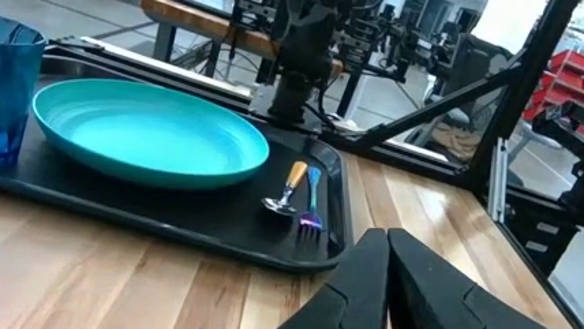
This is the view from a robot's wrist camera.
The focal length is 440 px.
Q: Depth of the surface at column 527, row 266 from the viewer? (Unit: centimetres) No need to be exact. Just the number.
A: 56
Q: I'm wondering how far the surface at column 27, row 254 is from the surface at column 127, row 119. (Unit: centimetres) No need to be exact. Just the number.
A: 27
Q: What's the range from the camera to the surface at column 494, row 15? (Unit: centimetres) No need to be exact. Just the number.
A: 453
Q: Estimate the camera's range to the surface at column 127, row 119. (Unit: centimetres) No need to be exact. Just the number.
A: 58
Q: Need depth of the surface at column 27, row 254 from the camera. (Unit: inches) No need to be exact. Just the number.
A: 14
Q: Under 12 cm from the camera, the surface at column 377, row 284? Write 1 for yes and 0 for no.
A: 1
